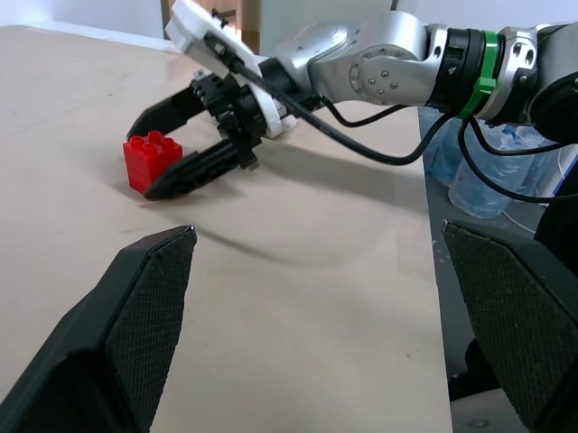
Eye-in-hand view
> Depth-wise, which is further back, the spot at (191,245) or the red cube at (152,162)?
The red cube at (152,162)
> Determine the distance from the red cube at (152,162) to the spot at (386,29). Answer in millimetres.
187 millimetres
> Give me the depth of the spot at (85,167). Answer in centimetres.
29.7 centimetres
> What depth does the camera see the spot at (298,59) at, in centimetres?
26.8 centimetres
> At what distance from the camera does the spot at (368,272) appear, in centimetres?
23.3 centimetres
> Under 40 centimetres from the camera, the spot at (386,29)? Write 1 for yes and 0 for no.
1
